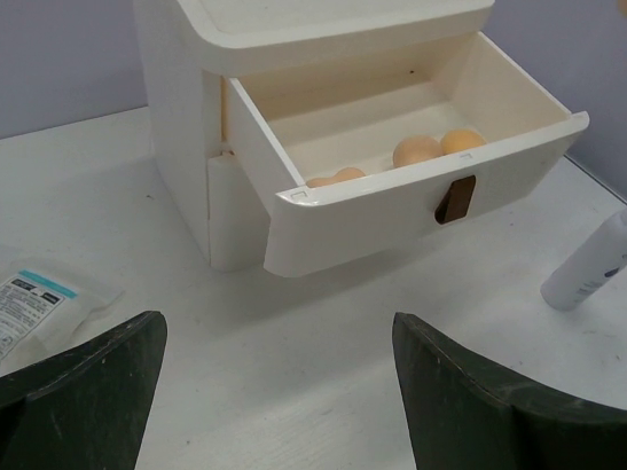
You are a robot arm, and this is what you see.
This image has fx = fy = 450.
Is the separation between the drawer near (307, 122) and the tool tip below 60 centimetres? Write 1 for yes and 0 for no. 1
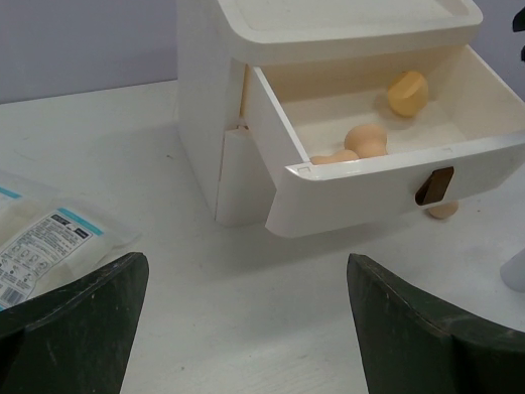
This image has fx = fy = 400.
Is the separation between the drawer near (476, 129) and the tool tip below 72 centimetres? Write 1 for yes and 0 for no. 1
